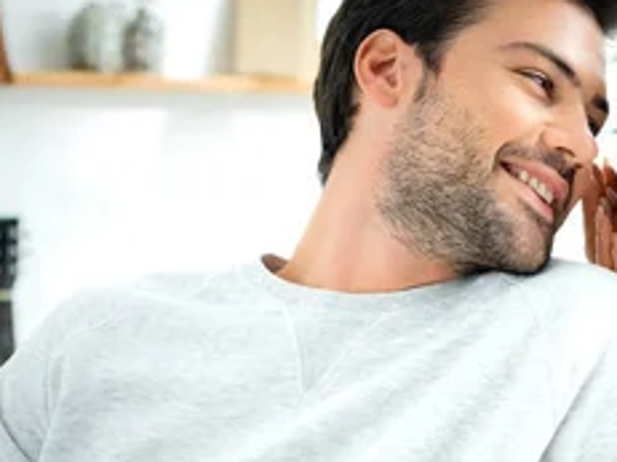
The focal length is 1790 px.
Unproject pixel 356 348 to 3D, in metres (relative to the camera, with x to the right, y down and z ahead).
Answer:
(0.04, 0.11, 1.63)

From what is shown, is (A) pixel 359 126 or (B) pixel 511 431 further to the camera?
(A) pixel 359 126

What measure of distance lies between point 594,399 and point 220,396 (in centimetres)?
35

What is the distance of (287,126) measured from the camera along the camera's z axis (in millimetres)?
4612

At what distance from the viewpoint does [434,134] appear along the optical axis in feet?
5.72

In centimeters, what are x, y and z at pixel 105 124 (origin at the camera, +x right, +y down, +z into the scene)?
(-50, -27, 452)

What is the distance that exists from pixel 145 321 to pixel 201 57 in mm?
2863

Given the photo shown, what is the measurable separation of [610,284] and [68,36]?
3.03 metres

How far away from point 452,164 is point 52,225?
2858 mm

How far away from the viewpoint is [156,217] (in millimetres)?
4532

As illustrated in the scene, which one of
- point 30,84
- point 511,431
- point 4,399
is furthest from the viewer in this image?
point 30,84

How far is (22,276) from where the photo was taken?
4.47 metres

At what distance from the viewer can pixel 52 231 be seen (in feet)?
14.7

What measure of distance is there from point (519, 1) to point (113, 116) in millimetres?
2867

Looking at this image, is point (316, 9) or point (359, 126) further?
point (316, 9)

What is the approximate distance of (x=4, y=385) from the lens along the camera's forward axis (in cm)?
179

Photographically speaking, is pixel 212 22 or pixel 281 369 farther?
pixel 212 22

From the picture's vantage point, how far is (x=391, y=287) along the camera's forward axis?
174 centimetres

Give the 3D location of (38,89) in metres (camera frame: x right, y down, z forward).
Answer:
(-0.66, -0.35, 4.47)

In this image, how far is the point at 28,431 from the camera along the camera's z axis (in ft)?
5.74

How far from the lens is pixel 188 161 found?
4560 millimetres

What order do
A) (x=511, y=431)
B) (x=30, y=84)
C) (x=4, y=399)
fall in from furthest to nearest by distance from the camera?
1. (x=30, y=84)
2. (x=4, y=399)
3. (x=511, y=431)

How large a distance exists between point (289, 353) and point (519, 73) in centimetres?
35
